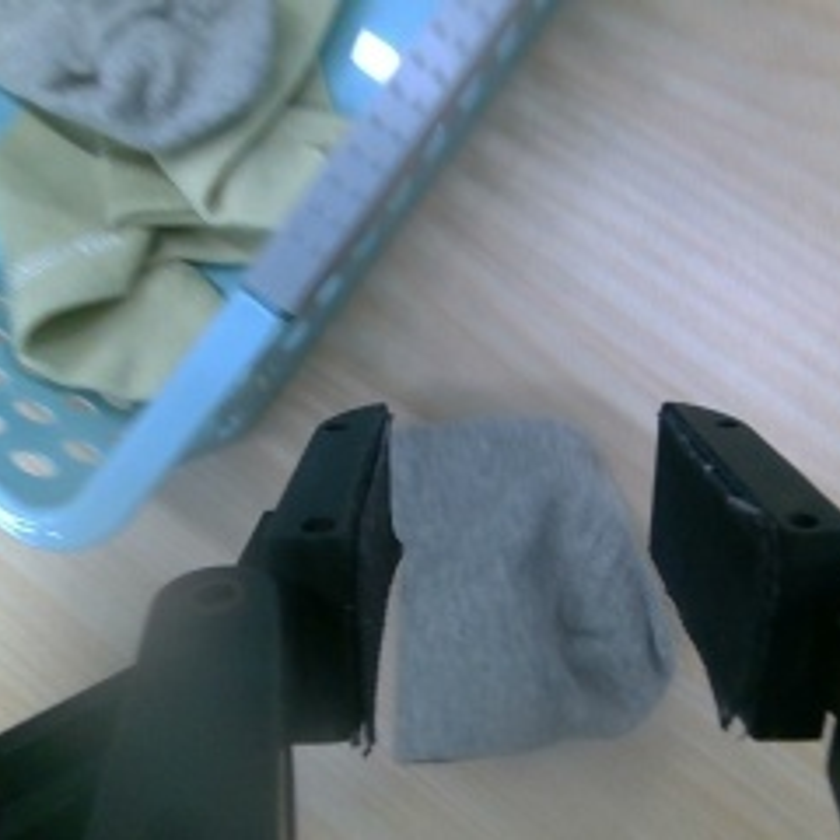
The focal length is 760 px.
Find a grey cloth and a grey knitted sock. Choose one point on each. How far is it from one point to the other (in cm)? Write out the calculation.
Grey cloth: pixel (554, 558), depth: about 17.7 cm
Grey knitted sock: pixel (145, 68), depth: about 19.2 cm
Gap across the image: about 15.8 cm
Depth gap = 19.2 - 17.7 = 1.5 cm
Total distance = sqrt(gap across the image^2 + depth gap^2) = sqrt(15.8^2 + 1.5^2) = 15.9 cm
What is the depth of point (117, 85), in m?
0.19
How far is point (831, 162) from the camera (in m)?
0.20
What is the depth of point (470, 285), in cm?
21.3
